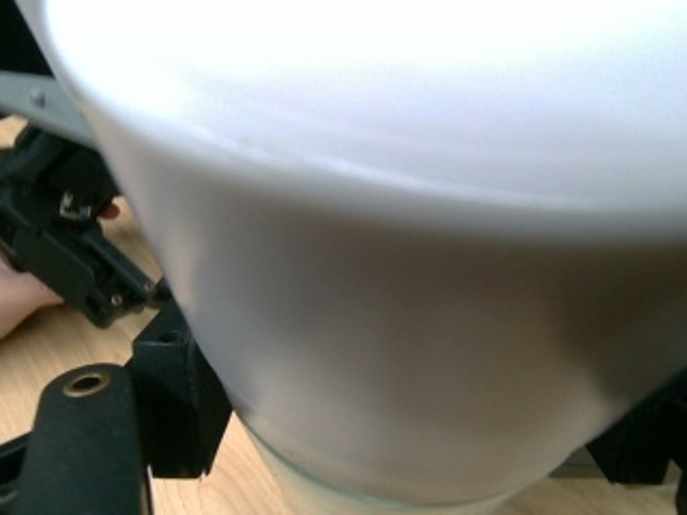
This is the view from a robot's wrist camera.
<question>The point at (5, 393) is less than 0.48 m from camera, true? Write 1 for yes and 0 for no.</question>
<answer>1</answer>
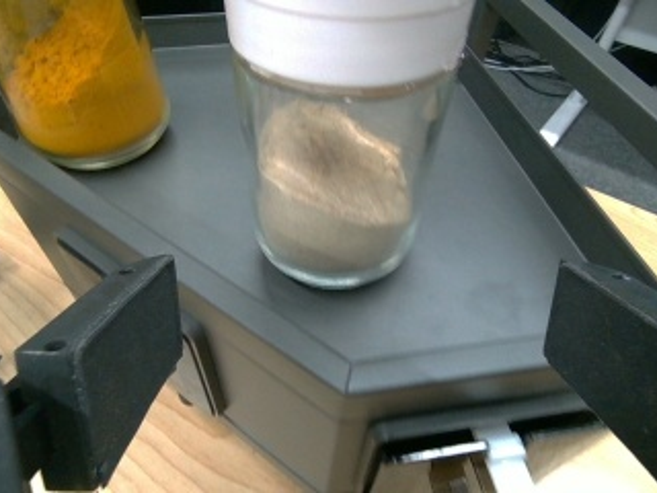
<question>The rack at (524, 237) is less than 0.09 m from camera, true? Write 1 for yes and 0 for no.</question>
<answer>0</answer>
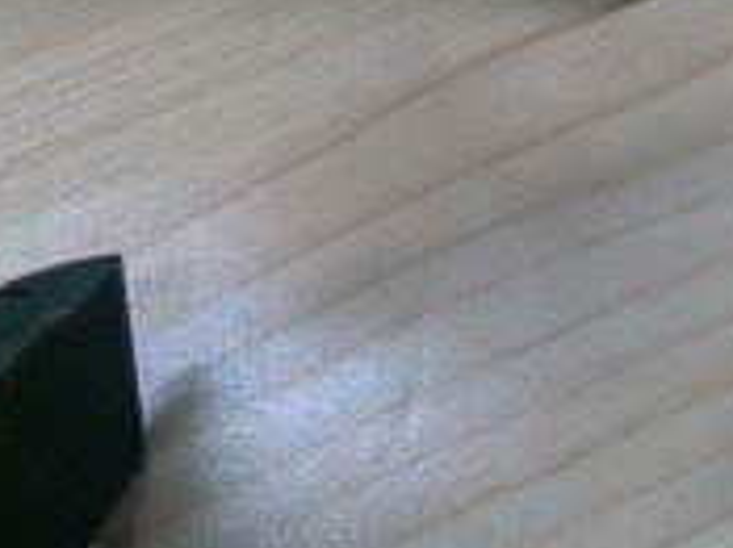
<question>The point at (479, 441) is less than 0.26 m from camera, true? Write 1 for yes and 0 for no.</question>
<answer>1</answer>
